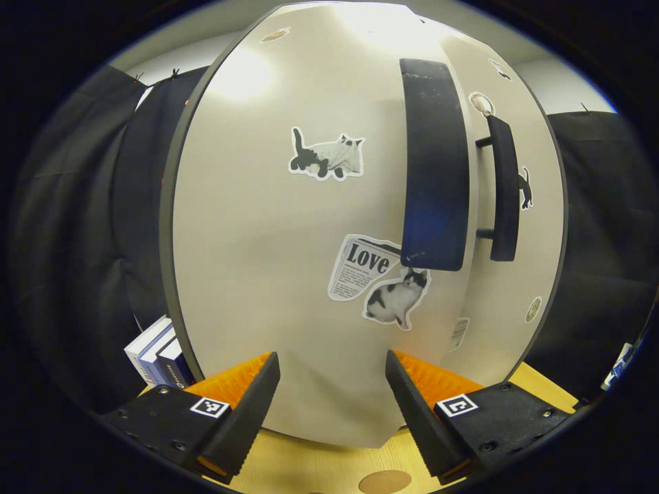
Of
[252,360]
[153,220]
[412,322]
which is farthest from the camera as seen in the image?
[153,220]

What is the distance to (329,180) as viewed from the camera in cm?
14.1

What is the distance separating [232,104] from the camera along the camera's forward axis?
0.14 metres

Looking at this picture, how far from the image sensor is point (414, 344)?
0.496 ft

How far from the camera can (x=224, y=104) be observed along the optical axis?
0.14 meters

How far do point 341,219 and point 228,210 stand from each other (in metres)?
0.08

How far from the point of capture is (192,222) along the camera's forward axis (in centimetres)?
15.3

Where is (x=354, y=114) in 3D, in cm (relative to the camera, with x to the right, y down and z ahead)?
(1.7, -10.9, 13.1)

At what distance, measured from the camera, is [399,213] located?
0.14 metres

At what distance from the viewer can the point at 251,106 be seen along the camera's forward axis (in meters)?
0.14

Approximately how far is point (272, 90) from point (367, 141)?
9.6cm

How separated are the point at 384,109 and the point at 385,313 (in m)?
0.17

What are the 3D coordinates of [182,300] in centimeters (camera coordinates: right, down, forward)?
(-13.6, 5.6, 16.5)

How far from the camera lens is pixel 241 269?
0.15m

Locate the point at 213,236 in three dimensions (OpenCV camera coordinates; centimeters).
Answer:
(-9.0, -1.0, 15.3)

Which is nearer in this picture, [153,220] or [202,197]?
[202,197]

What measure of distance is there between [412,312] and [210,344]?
0.608ft

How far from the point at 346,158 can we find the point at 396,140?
39 mm

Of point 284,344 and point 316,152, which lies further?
point 284,344

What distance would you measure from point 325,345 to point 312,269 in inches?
2.84

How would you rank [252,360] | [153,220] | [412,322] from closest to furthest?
[252,360] < [412,322] < [153,220]

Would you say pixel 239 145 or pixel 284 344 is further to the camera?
pixel 284 344

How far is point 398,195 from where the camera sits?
137 mm
